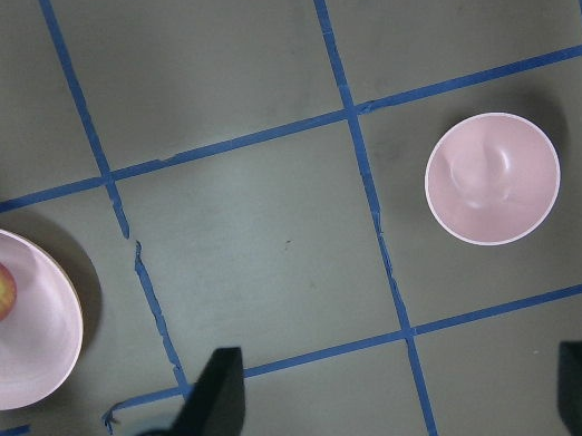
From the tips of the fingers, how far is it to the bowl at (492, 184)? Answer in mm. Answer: 372 mm
